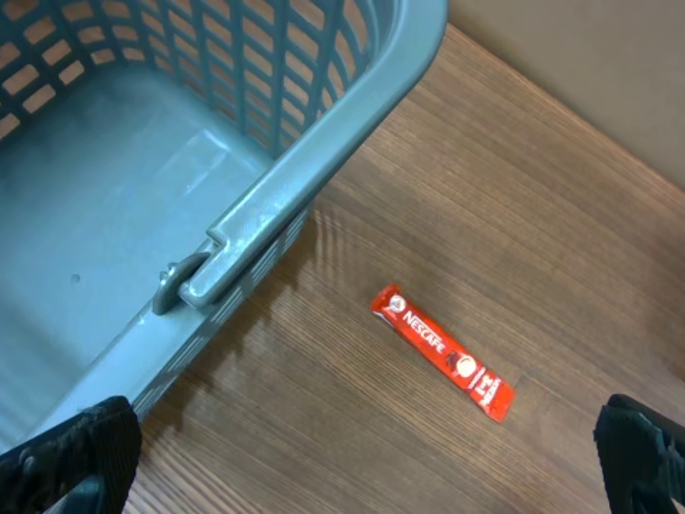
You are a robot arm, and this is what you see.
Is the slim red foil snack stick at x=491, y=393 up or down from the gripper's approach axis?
down
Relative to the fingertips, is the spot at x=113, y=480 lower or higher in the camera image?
lower
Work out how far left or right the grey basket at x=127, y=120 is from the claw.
left 22 cm
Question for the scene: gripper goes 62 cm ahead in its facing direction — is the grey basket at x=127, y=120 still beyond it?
nope
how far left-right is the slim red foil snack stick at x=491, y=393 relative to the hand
right 11 cm
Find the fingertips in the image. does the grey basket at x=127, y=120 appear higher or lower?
higher
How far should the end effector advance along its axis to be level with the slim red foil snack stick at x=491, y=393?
25 cm
